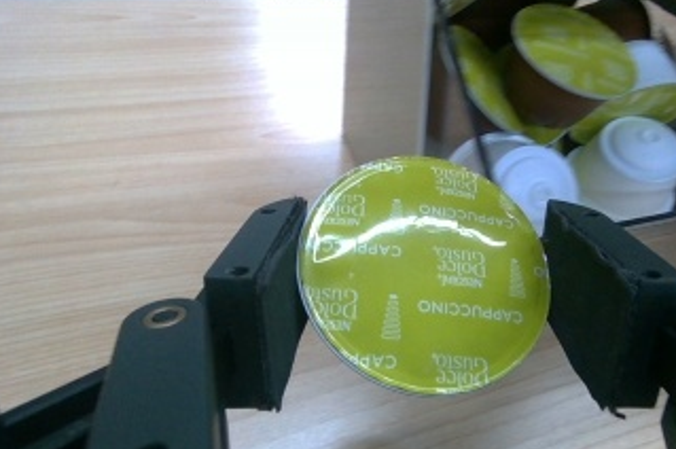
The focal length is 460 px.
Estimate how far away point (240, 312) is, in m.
0.071
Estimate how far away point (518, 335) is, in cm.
8.7
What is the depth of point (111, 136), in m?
0.267
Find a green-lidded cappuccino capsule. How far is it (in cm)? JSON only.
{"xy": [422, 263], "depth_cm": 8.7}
